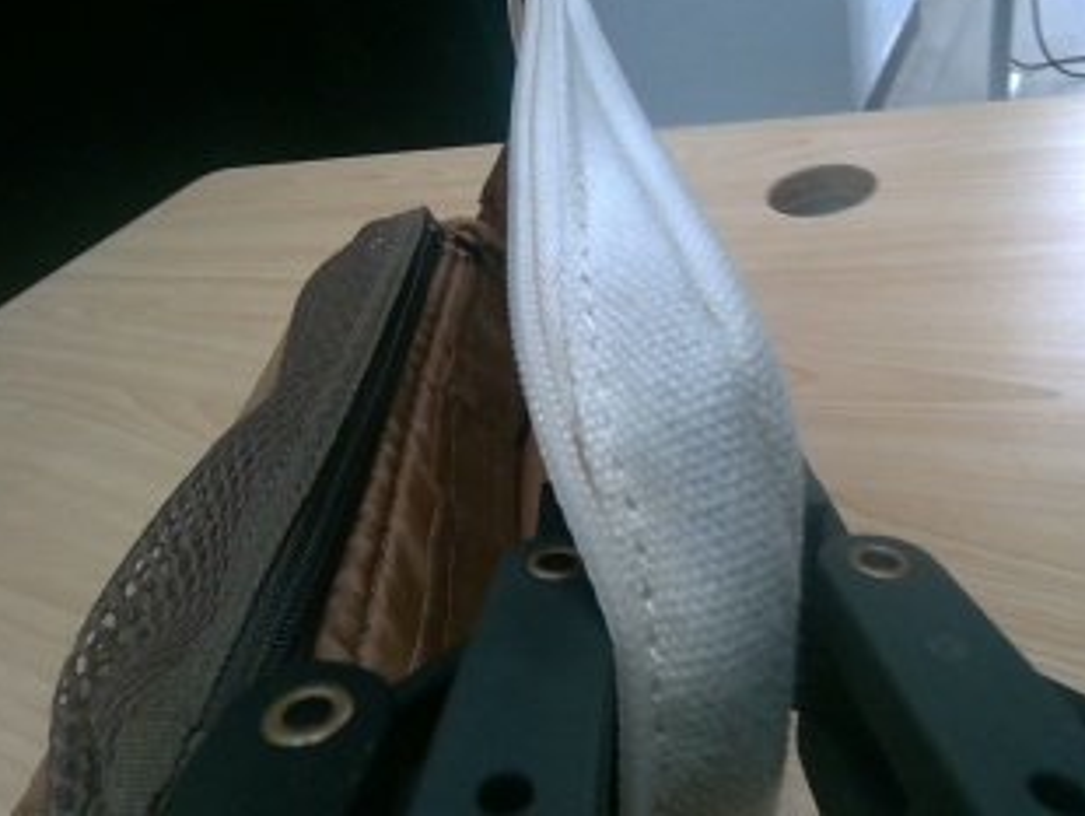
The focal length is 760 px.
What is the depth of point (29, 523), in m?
0.319
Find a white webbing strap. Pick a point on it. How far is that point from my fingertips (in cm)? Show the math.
Where the fingertips would meet: pixel (667, 439), depth ~ 11.2 cm
White webbing strap: pixel (652, 383), depth ~ 7.2 cm
Ahead = object depth - fingertip depth = 7.2 - 11.2 = -4.0 cm
Right of the fingertips ~ -0.5 cm
Down from the fingertips ~ -0.8 cm
Distance = sqrt(ahead**2 + right**2 + down**2) = sqrt((-4.0)**2 + (-0.5)**2 + (-0.8)**2) = 4.1 cm
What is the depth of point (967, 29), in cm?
207.5
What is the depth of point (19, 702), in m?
0.241
